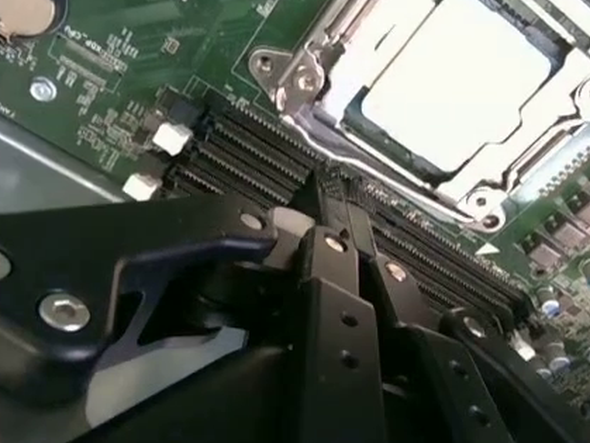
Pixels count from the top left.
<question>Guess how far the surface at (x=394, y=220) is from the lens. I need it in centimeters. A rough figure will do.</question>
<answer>19 cm.</answer>
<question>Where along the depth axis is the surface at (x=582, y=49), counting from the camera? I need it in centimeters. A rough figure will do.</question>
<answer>16 cm.</answer>
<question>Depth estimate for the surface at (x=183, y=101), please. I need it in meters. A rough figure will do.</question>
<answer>0.15 m.</answer>
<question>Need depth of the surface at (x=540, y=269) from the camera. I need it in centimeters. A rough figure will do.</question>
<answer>20 cm.</answer>
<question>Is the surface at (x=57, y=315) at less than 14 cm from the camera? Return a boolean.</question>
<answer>True</answer>
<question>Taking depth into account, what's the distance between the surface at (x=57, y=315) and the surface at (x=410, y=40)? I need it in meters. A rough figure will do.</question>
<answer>0.12 m.</answer>
